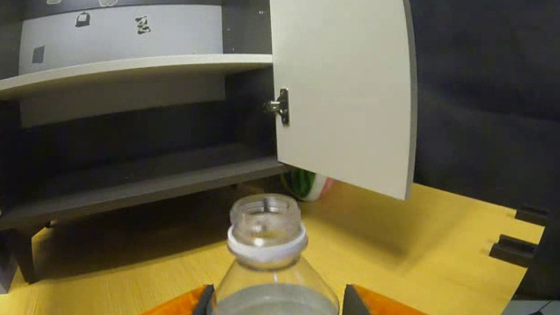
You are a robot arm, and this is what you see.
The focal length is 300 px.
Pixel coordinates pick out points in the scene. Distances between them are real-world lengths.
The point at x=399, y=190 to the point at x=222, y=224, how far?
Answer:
approx. 34.3 cm
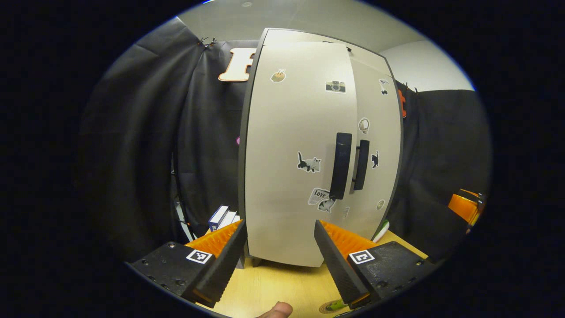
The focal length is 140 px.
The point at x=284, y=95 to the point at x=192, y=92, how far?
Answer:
approx. 60.6 cm
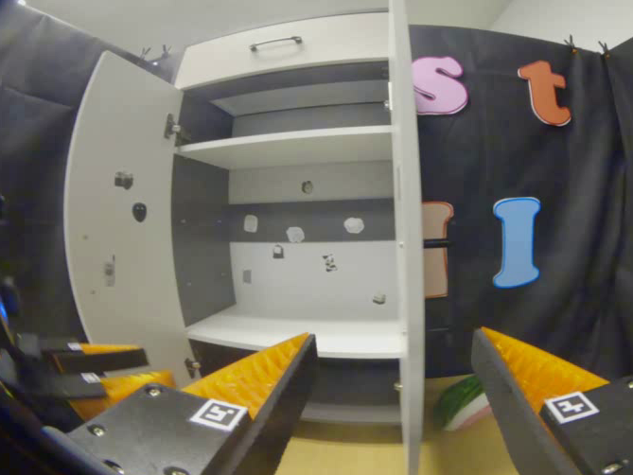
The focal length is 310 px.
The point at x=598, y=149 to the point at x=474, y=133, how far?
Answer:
approx. 46.9 cm
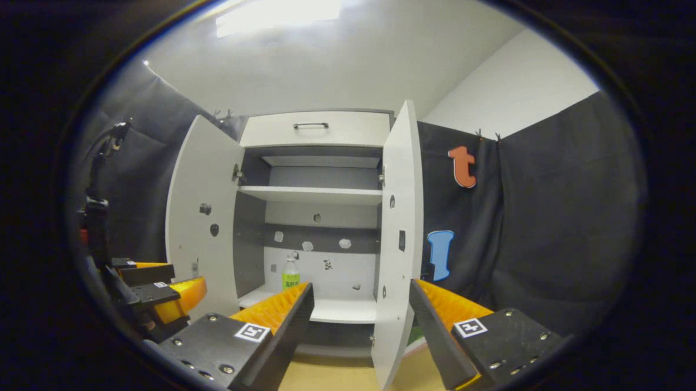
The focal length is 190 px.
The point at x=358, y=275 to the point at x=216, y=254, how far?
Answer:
approx. 55.8 cm
